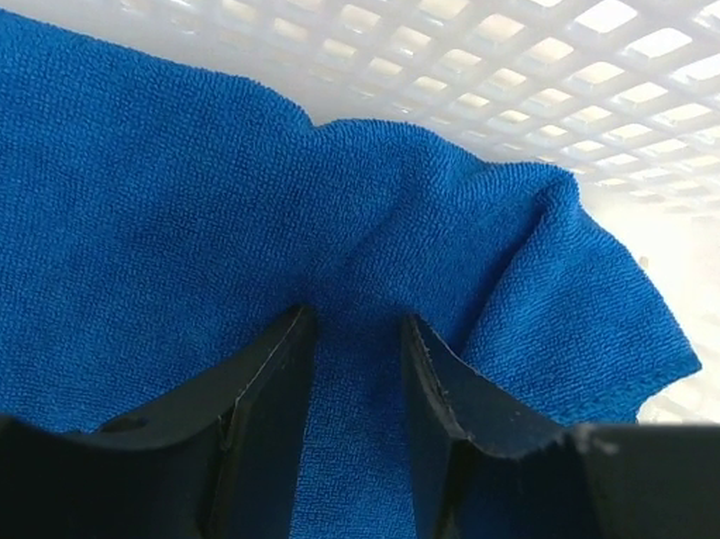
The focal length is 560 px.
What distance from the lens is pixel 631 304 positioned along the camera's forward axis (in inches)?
5.79

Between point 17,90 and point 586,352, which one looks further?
point 586,352

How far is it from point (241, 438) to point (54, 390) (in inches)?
3.18

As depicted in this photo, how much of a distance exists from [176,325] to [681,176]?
0.130m

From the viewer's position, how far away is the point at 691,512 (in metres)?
0.030

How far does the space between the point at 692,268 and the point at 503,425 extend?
132 millimetres

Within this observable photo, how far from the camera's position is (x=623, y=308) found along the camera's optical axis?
5.78 inches

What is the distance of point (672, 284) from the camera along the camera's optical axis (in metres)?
0.175

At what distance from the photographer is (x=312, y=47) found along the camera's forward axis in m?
0.111

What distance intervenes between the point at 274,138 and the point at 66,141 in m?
0.045

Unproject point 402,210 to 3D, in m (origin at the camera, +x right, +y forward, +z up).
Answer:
(0.010, 0.136, 0.015)

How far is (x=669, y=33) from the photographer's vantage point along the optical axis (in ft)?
0.263

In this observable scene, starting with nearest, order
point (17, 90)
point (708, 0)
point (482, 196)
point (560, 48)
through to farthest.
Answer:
point (708, 0), point (560, 48), point (17, 90), point (482, 196)

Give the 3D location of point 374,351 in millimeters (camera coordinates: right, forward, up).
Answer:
(4, 146, -21)

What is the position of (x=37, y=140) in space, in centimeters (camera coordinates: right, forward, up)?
(-6.9, 11.9, 2.8)

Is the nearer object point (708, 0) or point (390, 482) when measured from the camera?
point (708, 0)

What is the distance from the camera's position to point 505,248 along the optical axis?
146 millimetres

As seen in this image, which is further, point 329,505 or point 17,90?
point 329,505

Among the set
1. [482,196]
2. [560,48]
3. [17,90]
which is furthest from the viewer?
[482,196]

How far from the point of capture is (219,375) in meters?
0.098

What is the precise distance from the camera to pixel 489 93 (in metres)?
0.114

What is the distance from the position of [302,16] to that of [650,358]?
0.123m
